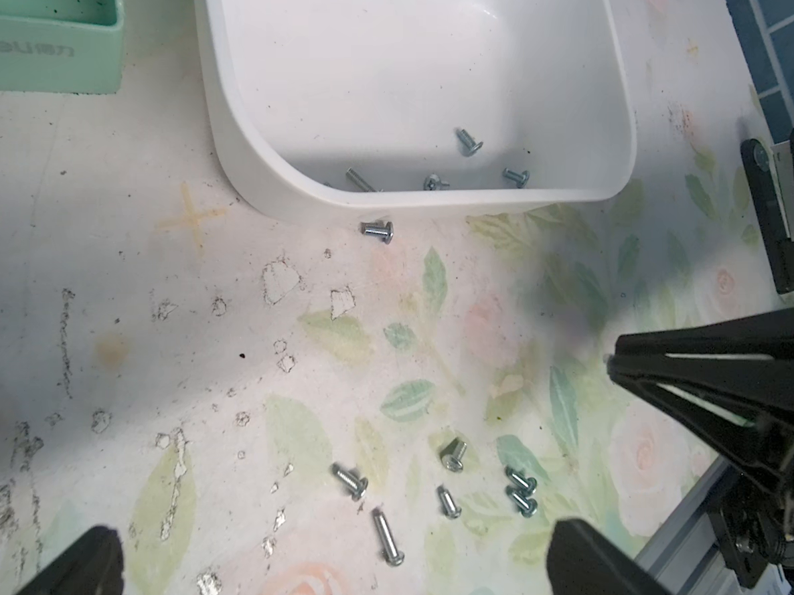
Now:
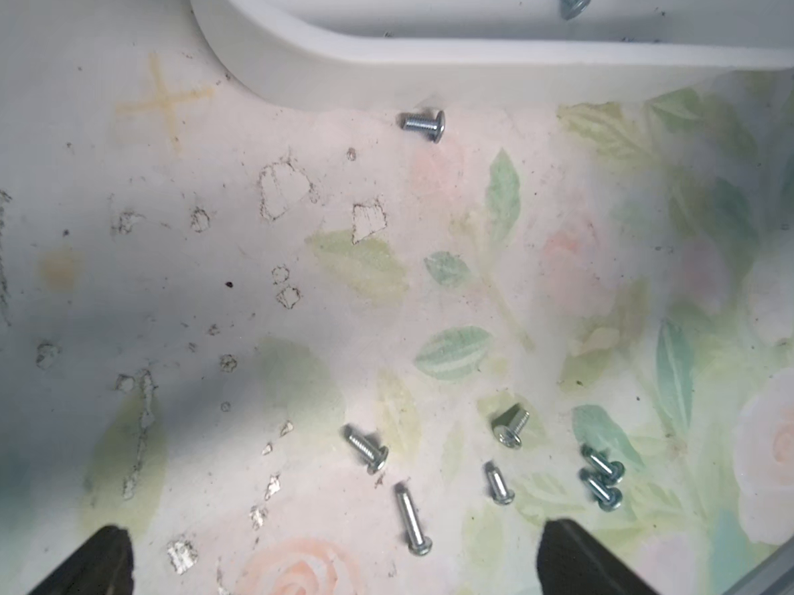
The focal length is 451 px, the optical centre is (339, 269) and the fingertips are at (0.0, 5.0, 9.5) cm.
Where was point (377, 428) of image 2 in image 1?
[356, 464]
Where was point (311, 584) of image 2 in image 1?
out of view
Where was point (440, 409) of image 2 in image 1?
[402, 446]
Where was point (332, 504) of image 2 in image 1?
[325, 531]
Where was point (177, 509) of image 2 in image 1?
[204, 545]
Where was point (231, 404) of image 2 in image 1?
[245, 452]
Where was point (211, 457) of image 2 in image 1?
[231, 498]
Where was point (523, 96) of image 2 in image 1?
[444, 214]
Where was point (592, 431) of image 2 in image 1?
[511, 455]
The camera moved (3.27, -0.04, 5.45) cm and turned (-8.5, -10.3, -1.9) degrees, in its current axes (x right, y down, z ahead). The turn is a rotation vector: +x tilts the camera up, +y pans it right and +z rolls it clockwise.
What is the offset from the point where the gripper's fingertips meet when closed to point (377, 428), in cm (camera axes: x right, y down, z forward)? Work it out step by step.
In image 1: (356, 464)
Lens distortion: small
Without the rotation = (356, 464) rotated by (8.5, 10.3, 1.9) degrees = (430, 394)
Shift in x = 430 - 377 = 53 px
Pixels from centre = 430 - 339 = 91 px
Depth = (focal length * move right - pixels from centre * move ahead) / shift = (451 * 3.27 - 91 * 5.45) / 53 = (1474.77 - 495.95) / 53 = 978.82 / 53 = 18.5 cm
Right of the camera: about 1.6 cm
Down from the camera: about 6.0 cm
Offset = (right, down, depth) - fingertips = (1.6, 6.0, 18.5) - (0.0, 5.0, 9.5) = (1.6, 1.0, 9.0) cm
Would closing now pinch that exact spot? no
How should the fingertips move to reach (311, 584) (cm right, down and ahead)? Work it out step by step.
In image 1: out of view, so can't triangulate
Depth: about 17.1 cm
Right of the camera: about -1.0 cm
Down from the camera: about 11.1 cm
Offset = (right, down, depth) - fingertips = (-1.0, 11.1, 17.1) - (0.0, 5.0, 9.5) = (-1.0, 6.1, 7.6) cm
Would closing now pinch that exact spot? no
